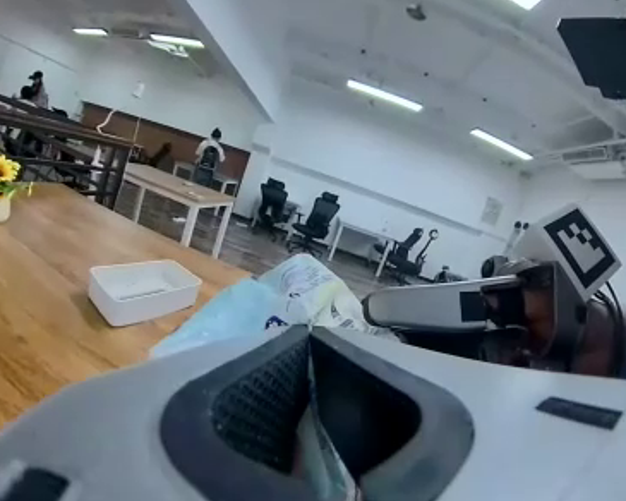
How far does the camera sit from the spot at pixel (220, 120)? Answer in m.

The camera depth at the spot at pixel (220, 120) is 4.79 metres.

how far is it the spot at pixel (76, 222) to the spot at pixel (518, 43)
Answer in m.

The direct distance between the spot at pixel (76, 222) and the spot at pixel (518, 43) works out to 3.91 metres.

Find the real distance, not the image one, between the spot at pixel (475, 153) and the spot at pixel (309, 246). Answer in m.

The vector from the spot at pixel (475, 153) to the spot at pixel (309, 246) has a length of 3.98 metres.

